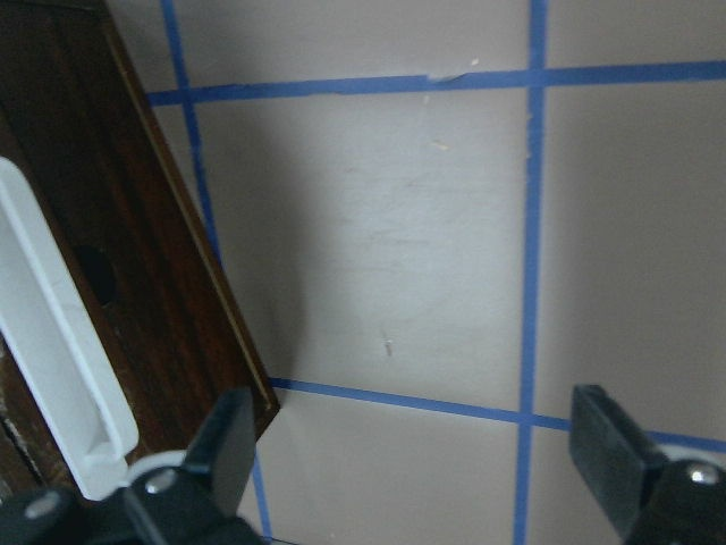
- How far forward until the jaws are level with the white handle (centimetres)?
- 9.1cm
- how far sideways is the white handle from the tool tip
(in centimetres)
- 16.9cm left
